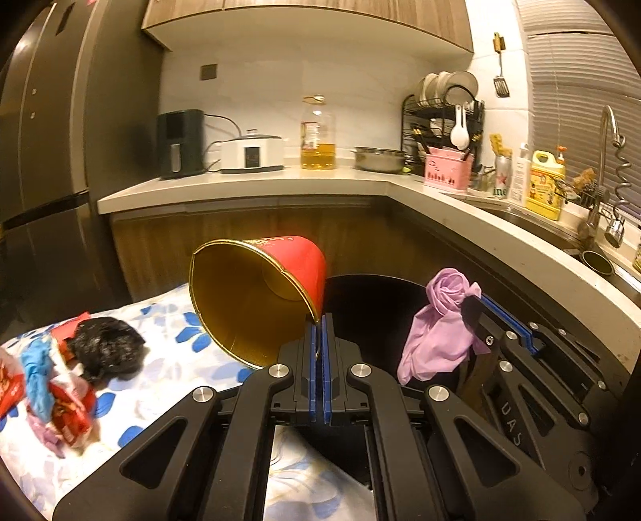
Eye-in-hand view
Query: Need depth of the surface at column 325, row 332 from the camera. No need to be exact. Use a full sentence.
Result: The depth at the surface at column 325, row 332 is 109 mm.
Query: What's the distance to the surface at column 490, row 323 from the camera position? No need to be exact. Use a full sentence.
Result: The z-distance from the camera to the surface at column 490, row 323 is 114 mm.
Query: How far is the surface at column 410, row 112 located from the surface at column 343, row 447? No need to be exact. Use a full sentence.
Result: The surface at column 410, row 112 and the surface at column 343, row 447 sit about 1441 mm from each other.
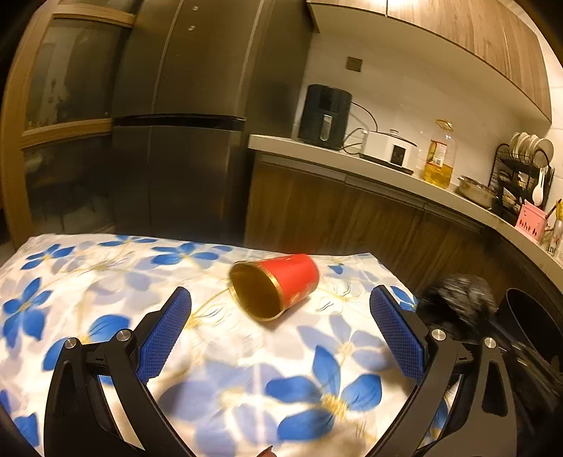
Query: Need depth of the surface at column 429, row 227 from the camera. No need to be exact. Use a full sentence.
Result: The depth at the surface at column 429, row 227 is 634 mm.
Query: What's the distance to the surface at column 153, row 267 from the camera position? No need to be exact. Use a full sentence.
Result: The z-distance from the camera to the surface at column 153, row 267 is 239 mm.
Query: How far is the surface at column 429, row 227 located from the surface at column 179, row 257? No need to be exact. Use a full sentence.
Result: The surface at column 429, row 227 and the surface at column 179, row 257 sit about 757 mm from each other.
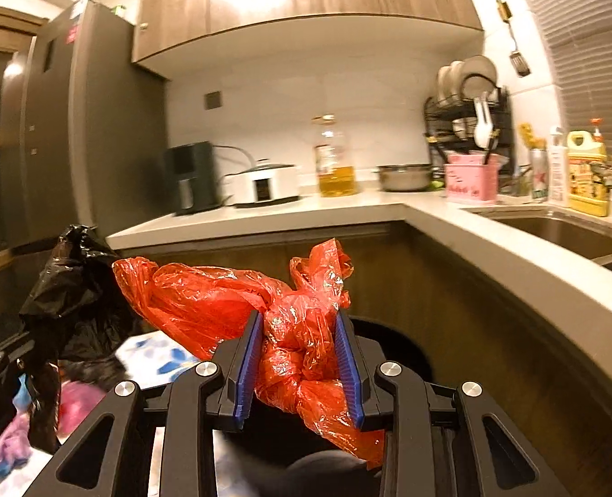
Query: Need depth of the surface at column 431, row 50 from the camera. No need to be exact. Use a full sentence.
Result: The depth at the surface at column 431, row 50 is 1046 mm.
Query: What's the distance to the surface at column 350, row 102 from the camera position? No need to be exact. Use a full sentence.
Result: The z-distance from the camera to the surface at column 350, row 102 is 1183 mm.
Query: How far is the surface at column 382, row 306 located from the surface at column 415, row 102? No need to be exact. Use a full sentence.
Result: The surface at column 382, row 306 and the surface at column 415, row 102 sit about 1018 mm from each other.
